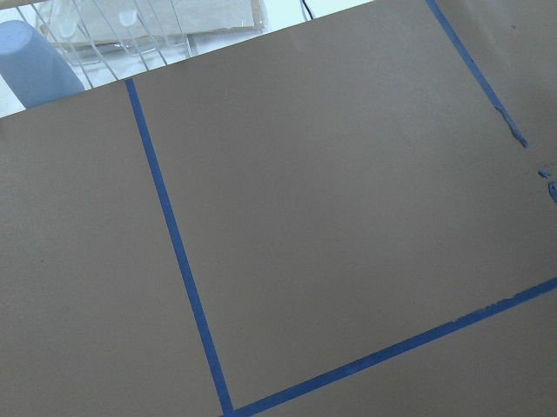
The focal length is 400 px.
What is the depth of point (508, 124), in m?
0.473
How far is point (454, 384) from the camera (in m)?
0.381
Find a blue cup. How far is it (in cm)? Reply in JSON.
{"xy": [36, 69], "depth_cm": 46.5}
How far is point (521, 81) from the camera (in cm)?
49.0
